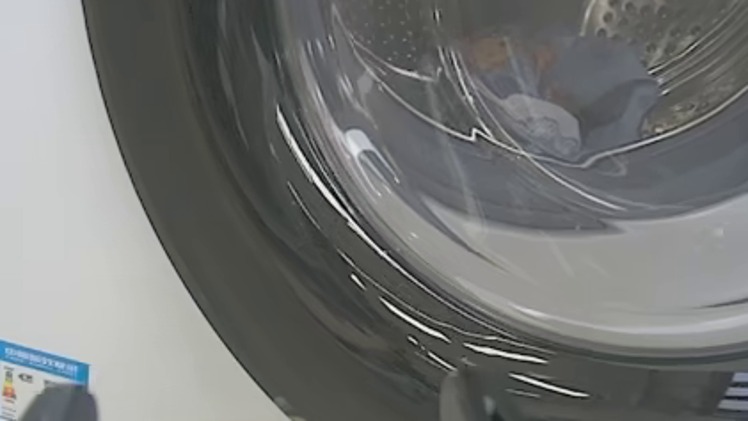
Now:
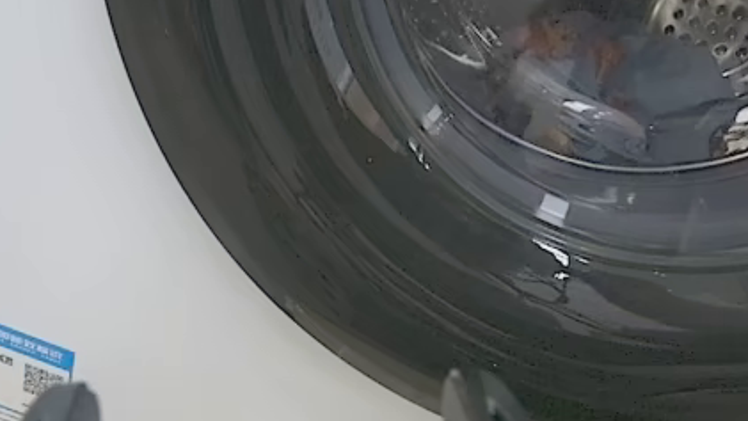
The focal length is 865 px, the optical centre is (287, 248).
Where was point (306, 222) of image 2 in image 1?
[285, 219]
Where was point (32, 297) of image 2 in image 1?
[46, 317]
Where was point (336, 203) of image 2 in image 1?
[309, 200]
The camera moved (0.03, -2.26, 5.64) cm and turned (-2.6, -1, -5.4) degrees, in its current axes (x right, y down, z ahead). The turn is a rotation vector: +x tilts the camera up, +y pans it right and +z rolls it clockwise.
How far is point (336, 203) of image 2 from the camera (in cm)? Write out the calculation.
In image 1: (309, 200)
Lens distortion: small
Corrected for the turn = (309, 200) rotated by (2.6, 1, 5.4) degrees = (330, 164)
Shift in y = 164 - 203 = -39 px
Pixels from centre = 164 - 248 = -84 px
Depth = (focal length · move down - pixels from centre · move ahead) / shift = (865 · (-2.26) - (-84) · 5.64) / (-39) = (-1954.9 - (-473.76)) / (-39) = -1481.14 / (-39) = 38.0 cm
